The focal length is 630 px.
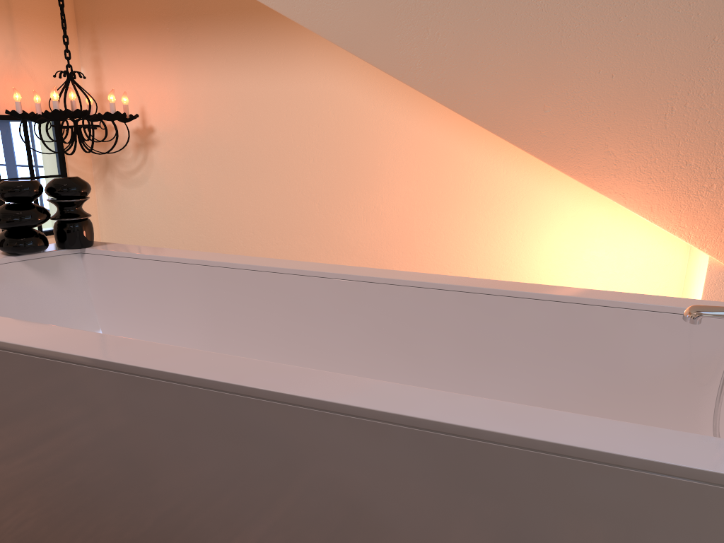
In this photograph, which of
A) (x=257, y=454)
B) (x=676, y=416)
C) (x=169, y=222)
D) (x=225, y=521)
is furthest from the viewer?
(x=169, y=222)

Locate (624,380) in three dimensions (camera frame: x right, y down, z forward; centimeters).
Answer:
(57, 18, 137)

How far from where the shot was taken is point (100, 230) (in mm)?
3821

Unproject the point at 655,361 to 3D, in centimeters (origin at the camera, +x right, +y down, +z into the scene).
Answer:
(63, 14, 134)

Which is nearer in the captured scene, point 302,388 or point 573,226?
point 302,388

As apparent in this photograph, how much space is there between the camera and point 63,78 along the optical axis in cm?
347

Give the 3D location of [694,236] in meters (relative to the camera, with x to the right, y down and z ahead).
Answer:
(1.08, -0.19, 2.03)

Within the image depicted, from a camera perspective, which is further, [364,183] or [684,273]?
[364,183]

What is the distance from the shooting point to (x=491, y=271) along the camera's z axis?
2.98m

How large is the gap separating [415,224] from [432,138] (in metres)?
0.41

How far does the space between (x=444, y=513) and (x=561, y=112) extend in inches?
54.0

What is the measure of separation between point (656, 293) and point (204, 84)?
8.04ft

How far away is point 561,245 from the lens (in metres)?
2.83

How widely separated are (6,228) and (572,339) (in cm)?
148

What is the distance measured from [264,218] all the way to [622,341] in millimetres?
2351

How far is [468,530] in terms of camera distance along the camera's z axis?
2.68 ft

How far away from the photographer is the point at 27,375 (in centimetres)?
104

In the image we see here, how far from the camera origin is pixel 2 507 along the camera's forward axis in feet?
3.96

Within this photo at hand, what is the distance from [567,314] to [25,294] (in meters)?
1.43

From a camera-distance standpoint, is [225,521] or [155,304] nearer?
[225,521]

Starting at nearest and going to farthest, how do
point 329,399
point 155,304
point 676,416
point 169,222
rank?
1. point 329,399
2. point 676,416
3. point 155,304
4. point 169,222

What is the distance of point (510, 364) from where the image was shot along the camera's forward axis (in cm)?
146

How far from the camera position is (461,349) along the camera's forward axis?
1491 mm
